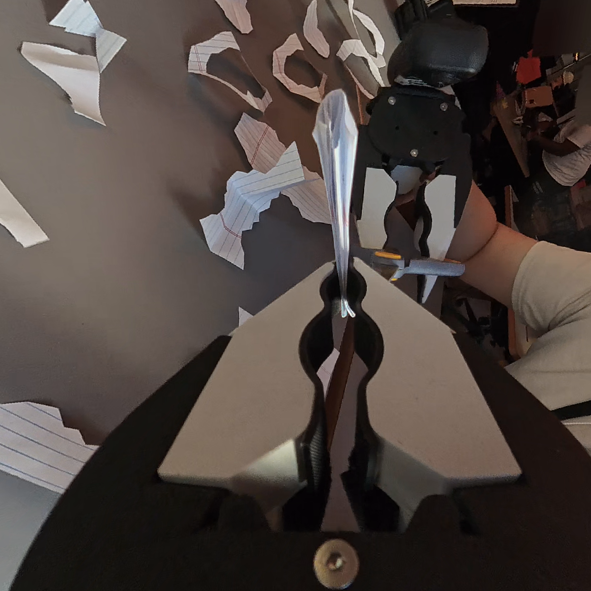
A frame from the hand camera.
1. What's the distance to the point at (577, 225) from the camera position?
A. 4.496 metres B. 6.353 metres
A
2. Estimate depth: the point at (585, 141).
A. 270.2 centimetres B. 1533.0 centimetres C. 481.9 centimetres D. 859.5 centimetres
A
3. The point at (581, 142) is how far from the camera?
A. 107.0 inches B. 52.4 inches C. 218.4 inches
A
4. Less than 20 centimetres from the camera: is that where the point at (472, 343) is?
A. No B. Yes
B
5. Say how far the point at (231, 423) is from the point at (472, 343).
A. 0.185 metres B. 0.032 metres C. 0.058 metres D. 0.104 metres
C
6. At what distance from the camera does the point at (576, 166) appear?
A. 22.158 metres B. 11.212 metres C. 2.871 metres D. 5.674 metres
C
